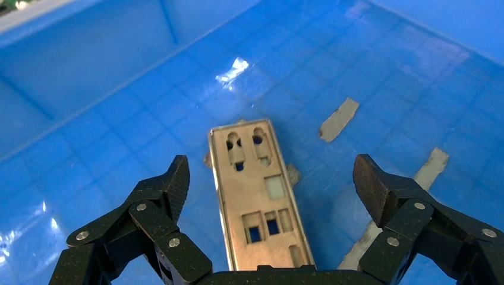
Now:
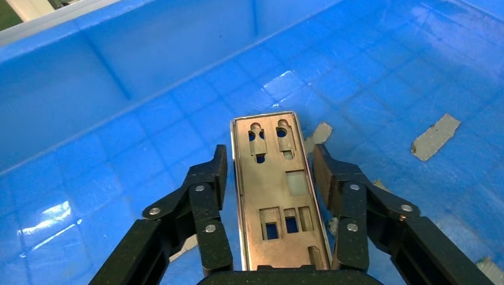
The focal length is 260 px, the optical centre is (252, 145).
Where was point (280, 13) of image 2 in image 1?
[196, 20]
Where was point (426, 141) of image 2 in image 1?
[331, 124]
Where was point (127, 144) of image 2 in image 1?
[54, 163]
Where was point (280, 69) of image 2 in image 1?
[202, 73]
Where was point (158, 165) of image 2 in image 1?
[87, 179]
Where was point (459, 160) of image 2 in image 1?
[358, 138]
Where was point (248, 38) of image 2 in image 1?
[168, 47]
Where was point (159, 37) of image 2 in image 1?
[71, 56]
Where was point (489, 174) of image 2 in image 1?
[381, 147]
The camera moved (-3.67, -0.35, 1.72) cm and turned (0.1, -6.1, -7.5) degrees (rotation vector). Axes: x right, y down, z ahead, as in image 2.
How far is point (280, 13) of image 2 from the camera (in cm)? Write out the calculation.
In image 1: (196, 20)
Lens distortion: small
With the camera's turn undone = (196, 20) rotated by (-0.1, 6.1, 7.5) degrees = (241, 18)
Disparity in x = 241 - 280 = -39 px
Pixels from centre = 241 - 252 = -11 px
Depth = (focal length · move right - pixels from centre · move ahead) / disparity = (260 · (-3.67) - (-11) · 1.72) / (-39) = (-954.2 - (-18.92)) / (-39) = -935.28 / (-39) = 24.0 cm
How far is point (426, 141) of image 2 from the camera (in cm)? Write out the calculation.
In image 1: (331, 124)
Lens distortion: small
With the camera's turn undone = (331, 124) rotated by (-0.1, 6.1, 7.5) degrees = (364, 136)
Disparity in x = 364 - 426 = -62 px
Pixels from centre = 364 - 252 = 112 px
Depth = (focal length · move right - pixels from centre · move ahead) / disparity = (260 · (-3.67) - 112 · 1.72) / (-62) = (-954.2 - 192.64) / (-62) = -1146.84 / (-62) = 18.5 cm
